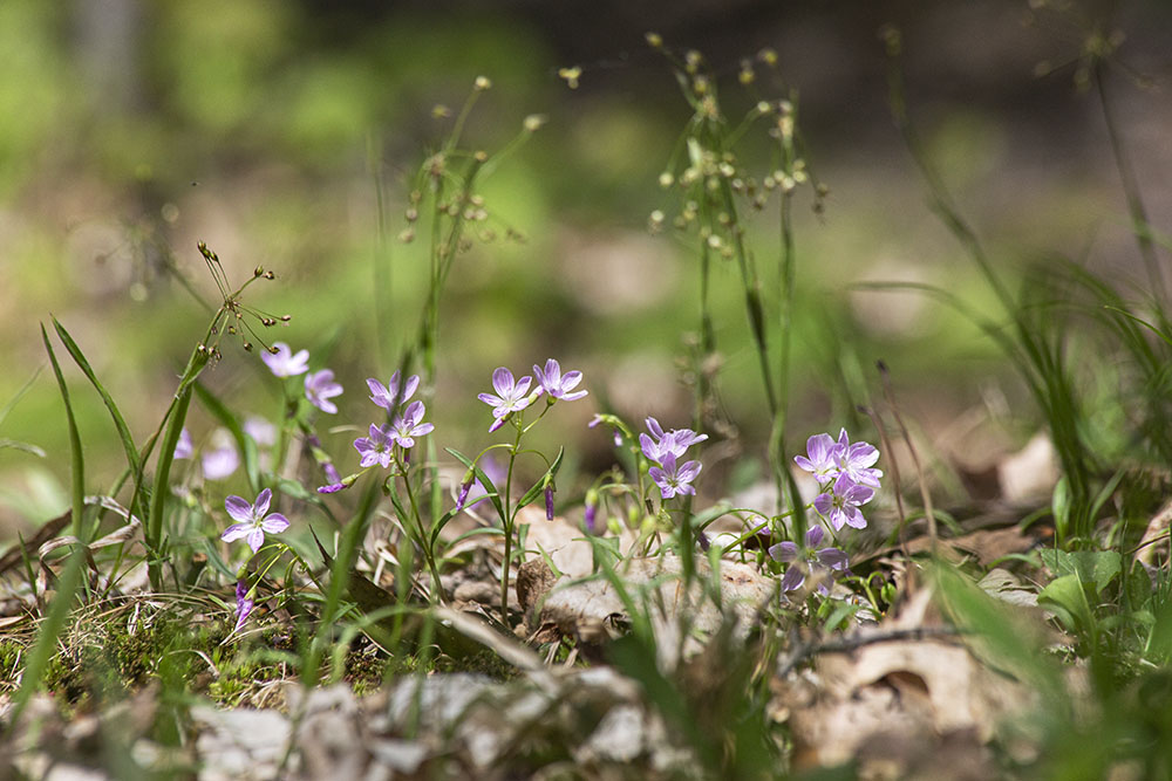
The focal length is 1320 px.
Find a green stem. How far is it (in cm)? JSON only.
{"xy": [508, 526], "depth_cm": 33.3}
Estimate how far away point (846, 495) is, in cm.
33.2
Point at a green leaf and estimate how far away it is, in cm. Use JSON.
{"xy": [74, 445], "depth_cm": 34.3}
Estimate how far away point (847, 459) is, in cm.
33.5
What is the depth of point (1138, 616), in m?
0.324
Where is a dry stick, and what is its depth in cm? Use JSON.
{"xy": [911, 450], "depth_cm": 33.0}
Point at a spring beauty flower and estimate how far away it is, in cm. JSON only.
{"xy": [808, 560], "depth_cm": 33.2}
